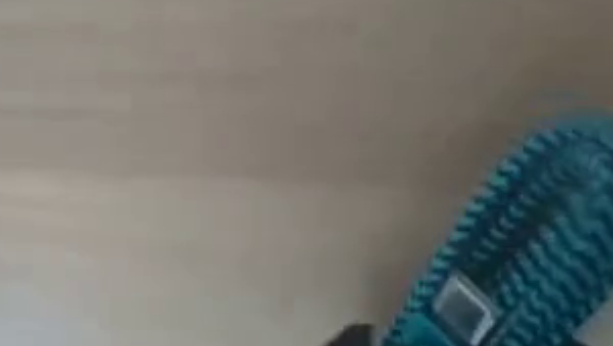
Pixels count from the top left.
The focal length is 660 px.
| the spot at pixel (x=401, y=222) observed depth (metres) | 0.099 |
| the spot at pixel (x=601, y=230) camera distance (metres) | 0.075 |
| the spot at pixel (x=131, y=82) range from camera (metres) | 0.104 |
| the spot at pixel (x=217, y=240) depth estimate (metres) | 0.109 |
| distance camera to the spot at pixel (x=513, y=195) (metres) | 0.080 |
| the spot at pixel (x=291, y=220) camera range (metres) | 0.104 |
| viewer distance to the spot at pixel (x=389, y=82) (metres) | 0.093 |
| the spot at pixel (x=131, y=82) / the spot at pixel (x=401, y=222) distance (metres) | 0.045 |
